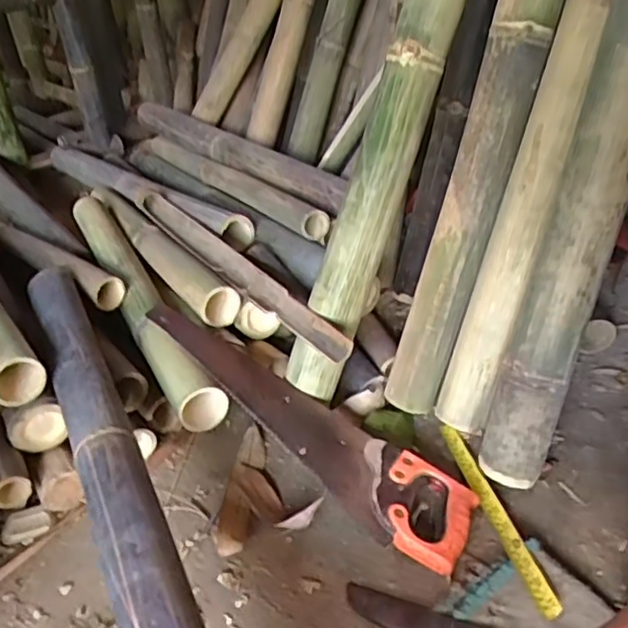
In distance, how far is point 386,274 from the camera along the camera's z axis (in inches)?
45.47

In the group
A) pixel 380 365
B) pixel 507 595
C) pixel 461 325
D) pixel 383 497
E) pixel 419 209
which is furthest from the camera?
pixel 419 209

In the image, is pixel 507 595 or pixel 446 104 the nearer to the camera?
pixel 507 595

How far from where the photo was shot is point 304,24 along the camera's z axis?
1486 millimetres

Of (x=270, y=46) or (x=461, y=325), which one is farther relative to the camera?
(x=270, y=46)

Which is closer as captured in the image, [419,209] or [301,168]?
[419,209]

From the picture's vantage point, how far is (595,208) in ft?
2.178

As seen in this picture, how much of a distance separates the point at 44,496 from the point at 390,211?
21.61 inches

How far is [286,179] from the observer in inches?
46.75

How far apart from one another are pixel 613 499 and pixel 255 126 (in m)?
1.213

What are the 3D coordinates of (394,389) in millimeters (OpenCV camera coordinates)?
(109, 101, 871)

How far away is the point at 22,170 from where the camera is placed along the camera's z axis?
1751mm

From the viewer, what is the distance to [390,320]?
1.127m

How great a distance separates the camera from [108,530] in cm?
59.7

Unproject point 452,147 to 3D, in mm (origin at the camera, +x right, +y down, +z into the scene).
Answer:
(218, -262, 1021)

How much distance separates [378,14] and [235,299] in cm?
84.0

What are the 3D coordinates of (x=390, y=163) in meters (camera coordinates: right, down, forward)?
(0.091, -0.180, 0.772)

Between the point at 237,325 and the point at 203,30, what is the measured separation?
1.535 m

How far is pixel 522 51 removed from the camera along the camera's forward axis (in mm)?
729

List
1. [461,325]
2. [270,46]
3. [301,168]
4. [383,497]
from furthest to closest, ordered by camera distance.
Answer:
[270,46]
[301,168]
[461,325]
[383,497]

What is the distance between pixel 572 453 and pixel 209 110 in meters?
1.269

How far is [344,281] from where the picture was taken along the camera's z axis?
80.3 centimetres

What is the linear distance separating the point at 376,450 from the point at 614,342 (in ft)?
1.448
